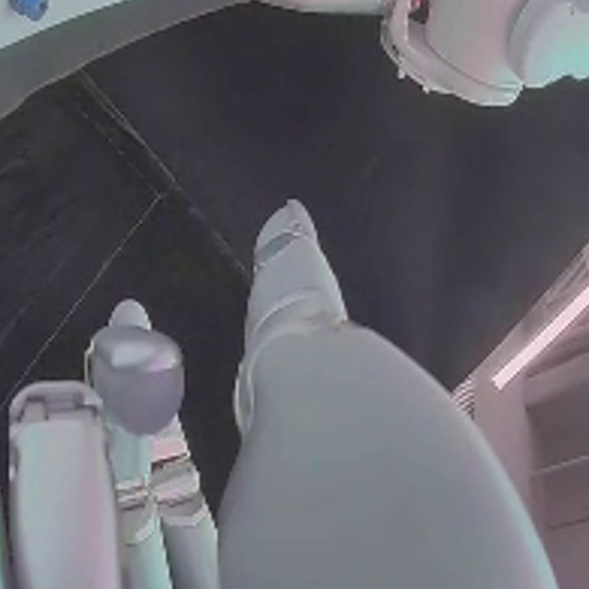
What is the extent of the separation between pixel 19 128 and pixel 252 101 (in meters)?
0.520

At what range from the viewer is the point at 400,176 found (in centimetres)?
103.0

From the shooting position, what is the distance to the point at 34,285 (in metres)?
0.712

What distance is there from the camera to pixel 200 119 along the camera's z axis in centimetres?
92.2

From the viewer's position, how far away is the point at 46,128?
76.9cm

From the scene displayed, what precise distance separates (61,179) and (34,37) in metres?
0.587

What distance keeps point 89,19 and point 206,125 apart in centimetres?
61.4

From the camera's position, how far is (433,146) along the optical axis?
3.297 feet

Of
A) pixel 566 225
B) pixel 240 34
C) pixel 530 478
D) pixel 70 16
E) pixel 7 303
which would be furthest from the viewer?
pixel 530 478

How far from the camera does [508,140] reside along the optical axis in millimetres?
1006

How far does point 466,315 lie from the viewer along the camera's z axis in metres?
1.195

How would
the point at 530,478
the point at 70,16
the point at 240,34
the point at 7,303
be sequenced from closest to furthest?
the point at 70,16 < the point at 7,303 < the point at 240,34 < the point at 530,478

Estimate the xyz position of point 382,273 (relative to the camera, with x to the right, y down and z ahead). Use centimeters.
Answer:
(24.1, -5.0, 112.3)

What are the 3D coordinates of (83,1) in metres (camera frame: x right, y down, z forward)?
(-0.173, -0.210, 0.295)

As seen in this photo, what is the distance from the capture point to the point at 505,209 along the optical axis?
107.6 centimetres

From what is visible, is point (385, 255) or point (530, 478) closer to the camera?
point (385, 255)

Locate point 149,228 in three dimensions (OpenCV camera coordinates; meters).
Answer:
(-0.321, -0.126, 0.880)

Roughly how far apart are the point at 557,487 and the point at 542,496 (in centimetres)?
11.9

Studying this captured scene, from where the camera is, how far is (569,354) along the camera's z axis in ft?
8.951

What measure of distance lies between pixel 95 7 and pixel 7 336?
1.886 ft

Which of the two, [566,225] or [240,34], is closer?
[240,34]

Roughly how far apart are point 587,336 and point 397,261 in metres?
2.470
